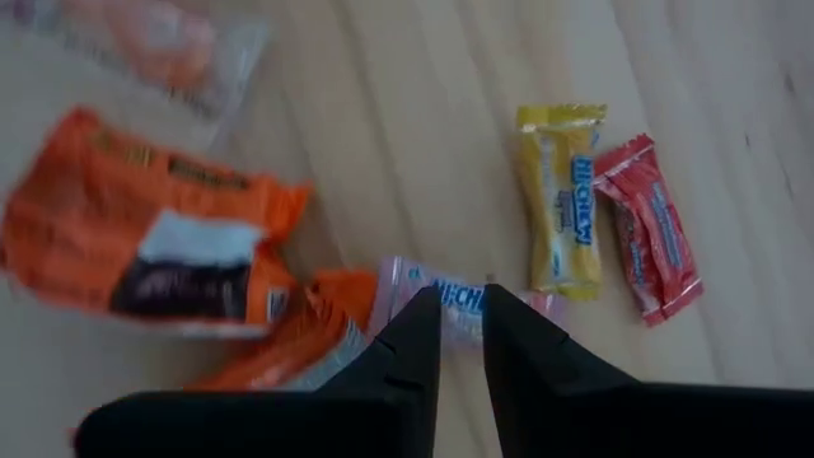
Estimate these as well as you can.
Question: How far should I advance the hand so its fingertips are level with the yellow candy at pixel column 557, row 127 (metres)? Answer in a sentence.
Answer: The gripper's remaining advance to be level with the yellow candy at pixel column 557, row 127 is 0.028 m.

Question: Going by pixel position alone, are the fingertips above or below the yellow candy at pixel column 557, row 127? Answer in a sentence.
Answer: In the shot, the fingertips are below the yellow candy at pixel column 557, row 127.

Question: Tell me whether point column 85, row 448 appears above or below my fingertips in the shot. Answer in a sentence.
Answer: In the shot, point column 85, row 448 is below the fingertips.

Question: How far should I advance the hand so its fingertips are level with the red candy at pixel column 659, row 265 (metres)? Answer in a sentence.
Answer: The gripper's remaining advance to be level with the red candy at pixel column 659, row 265 is 0.027 m.

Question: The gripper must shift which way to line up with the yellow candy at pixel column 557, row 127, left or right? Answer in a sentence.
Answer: The yellow candy at pixel column 557, row 127 is positioned to the gripper's right.

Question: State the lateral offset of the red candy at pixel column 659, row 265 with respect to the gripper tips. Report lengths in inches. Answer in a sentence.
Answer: Relative to the jaws, the side-to-side position of the red candy at pixel column 659, row 265 is 2.8 in to the right.

